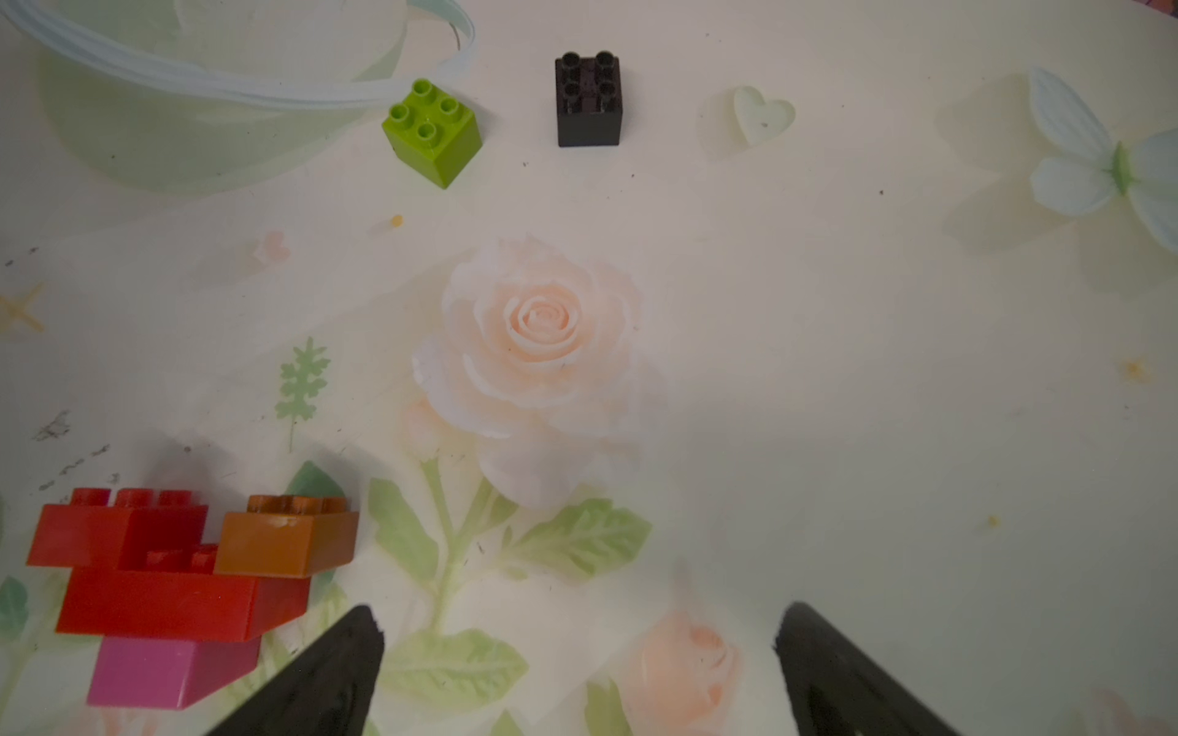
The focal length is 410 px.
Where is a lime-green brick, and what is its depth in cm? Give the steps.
Position in the image: (434, 130)
Endpoints: (406, 163), (458, 100)
Size in the image = sqrt((458 - 406)^2 + (163 - 100)^2) = 82 px
True size ≈ 3.8 cm
Depth = focal length * true size / size in the image = 410 * 3.8 / 82 = 19.0 cm
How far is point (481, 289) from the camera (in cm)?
19.6
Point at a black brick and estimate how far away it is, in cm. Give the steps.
Position in the image: (588, 102)
Endpoints: (555, 100), (622, 97)
Size in the image = sqrt((622 - 555)^2 + (100 - 97)^2) = 67 px
True size ≈ 3.2 cm
Depth = focal length * true size / size in the image = 410 * 3.2 / 67 = 19.6 cm
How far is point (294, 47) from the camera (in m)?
0.226
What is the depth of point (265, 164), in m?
0.210
